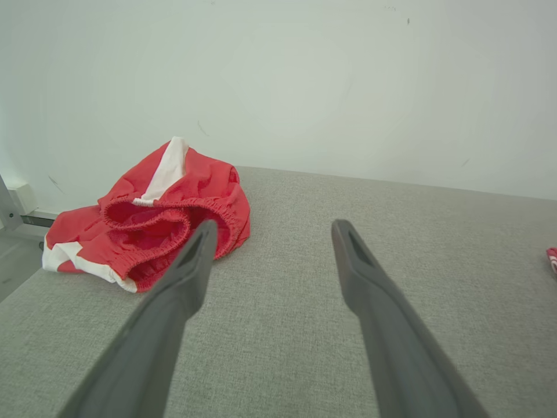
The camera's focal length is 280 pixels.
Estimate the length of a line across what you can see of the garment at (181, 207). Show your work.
True size: about 20.3 cm
Edges: (87, 272), (236, 171)
Size in the image = sqrt((236 - 87)^2 + (272 - 171)^2) = 180 px
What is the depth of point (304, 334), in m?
0.213
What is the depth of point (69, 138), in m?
0.706
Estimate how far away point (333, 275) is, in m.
0.259
